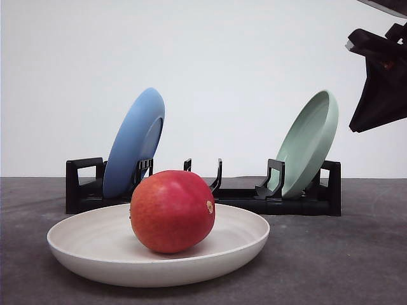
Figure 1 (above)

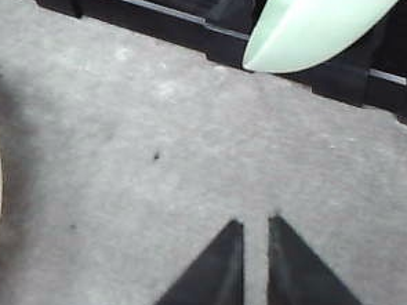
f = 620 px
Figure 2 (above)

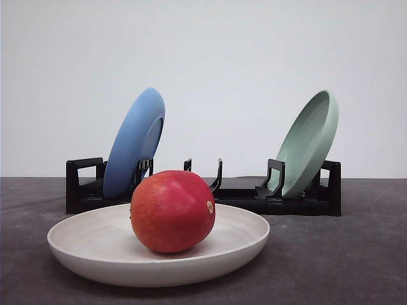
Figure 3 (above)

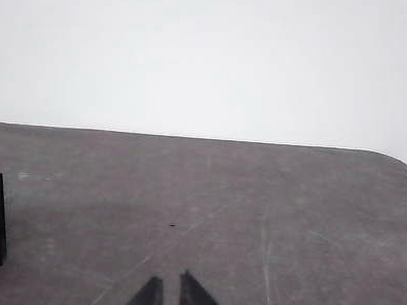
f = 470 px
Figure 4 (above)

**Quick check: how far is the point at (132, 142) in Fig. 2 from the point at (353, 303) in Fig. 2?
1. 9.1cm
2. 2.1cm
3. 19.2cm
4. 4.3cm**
3.

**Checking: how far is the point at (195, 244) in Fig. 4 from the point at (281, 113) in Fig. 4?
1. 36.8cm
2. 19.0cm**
1.

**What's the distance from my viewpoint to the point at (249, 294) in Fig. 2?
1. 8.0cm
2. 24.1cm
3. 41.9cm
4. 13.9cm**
2.

